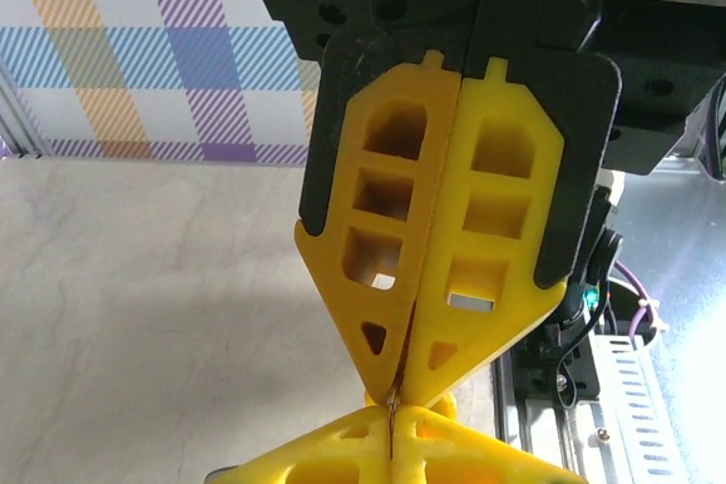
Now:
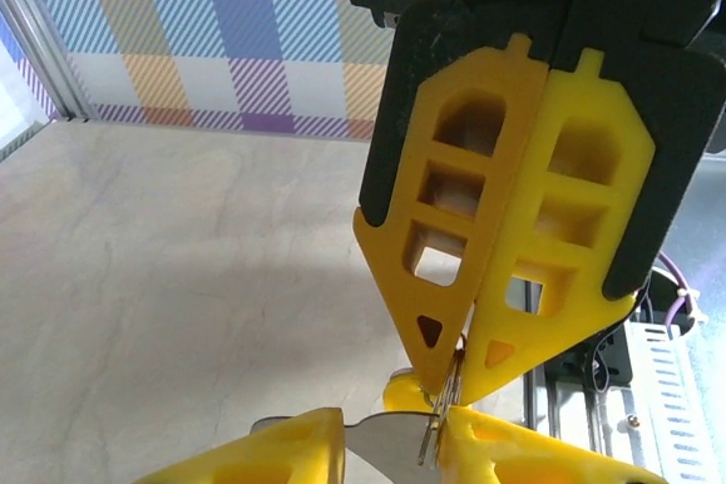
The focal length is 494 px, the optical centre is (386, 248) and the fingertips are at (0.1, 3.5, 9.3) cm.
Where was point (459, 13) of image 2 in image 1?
[379, 37]
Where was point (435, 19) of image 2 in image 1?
[358, 43]
